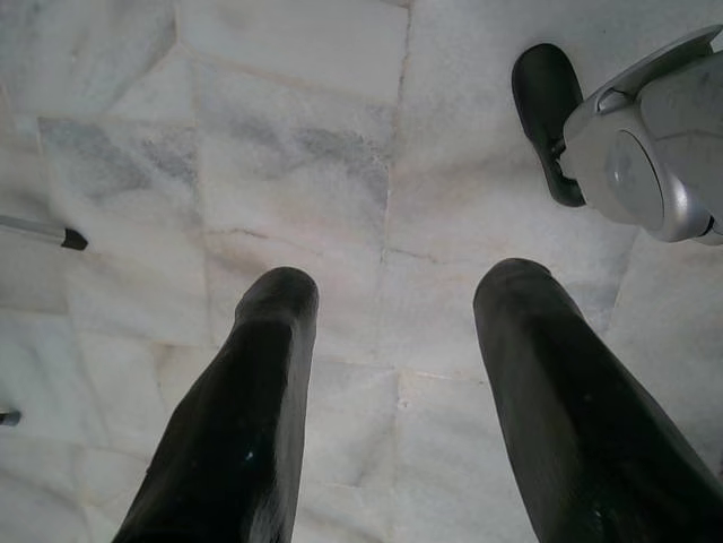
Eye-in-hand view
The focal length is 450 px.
Q: Checking: how far is the point at <46, 26> from my camera right now? Answer in a sentence.
A: The point at <46, 26> sits about 60.0 centimeters away.
Q: Checking: how far is the marble floor located at <294, 136> from my camera right now? Answer in a sentence.
A: The marble floor located at <294, 136> sits about 59.4 centimeters away.
Q: Checking: how far is the point at <122, 80> from my camera right now? Answer in a sentence.
A: The point at <122, 80> sits about 60.6 centimeters away.
Q: Checking: how far is the point at <323, 257> from my camera right now? Answer in a sentence.
A: The point at <323, 257> sits about 65.0 centimeters away.
Q: Checking: how far is the point at <501, 104> from my camera right now? Answer in a sentence.
A: The point at <501, 104> sits about 54.1 centimeters away.
Q: Checking: how far is the point at <18, 343> from my camera right now? Answer in a sentence.
A: The point at <18, 343> sits about 83.1 centimeters away.
Q: Work out which of the point at <458, 53> and the point at <49, 463> is closer to the camera. Tell me briefly.
A: Should be the point at <458, 53>.
